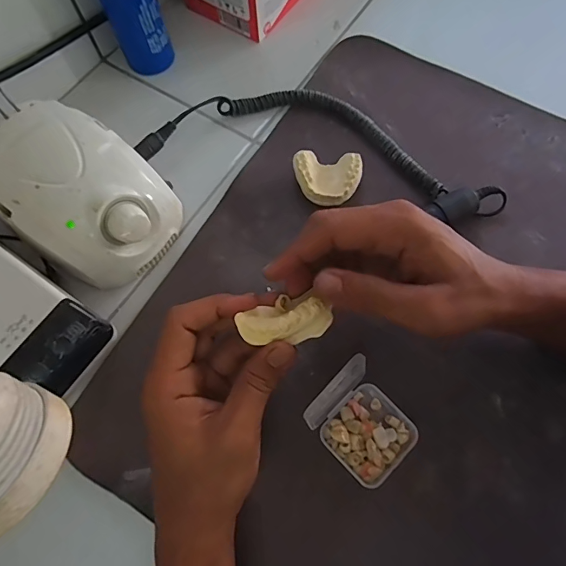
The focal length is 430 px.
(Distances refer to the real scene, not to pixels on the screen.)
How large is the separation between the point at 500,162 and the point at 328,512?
342 millimetres

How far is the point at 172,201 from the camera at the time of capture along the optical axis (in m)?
0.362

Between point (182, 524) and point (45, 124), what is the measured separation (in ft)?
0.970

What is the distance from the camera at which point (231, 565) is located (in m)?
0.266

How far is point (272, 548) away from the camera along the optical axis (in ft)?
0.976

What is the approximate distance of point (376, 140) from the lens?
15.69 inches

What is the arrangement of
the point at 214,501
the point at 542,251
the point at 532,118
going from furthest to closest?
the point at 532,118 > the point at 542,251 > the point at 214,501

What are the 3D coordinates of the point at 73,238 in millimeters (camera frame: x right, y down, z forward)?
(-153, -32, 320)

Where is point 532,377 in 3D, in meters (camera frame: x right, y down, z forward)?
(0.196, 0.074, 0.329)

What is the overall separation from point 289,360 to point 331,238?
0.079m

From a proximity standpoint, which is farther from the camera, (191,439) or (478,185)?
(478,185)

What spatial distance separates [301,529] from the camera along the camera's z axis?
12.11 inches

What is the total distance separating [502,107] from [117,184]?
369 mm

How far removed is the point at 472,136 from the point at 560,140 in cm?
8.5

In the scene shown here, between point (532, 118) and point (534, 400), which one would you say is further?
point (532, 118)

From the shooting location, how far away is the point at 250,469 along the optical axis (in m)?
0.262

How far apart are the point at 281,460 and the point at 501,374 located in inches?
7.19

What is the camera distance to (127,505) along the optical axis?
0.996ft

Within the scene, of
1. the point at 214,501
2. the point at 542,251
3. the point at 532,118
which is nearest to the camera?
the point at 214,501

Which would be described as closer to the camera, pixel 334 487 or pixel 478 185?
pixel 334 487

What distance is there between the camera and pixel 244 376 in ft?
0.874

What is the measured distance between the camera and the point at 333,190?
0.388 meters

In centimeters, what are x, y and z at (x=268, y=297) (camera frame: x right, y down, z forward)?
(-1.0, 0.9, 28.6)
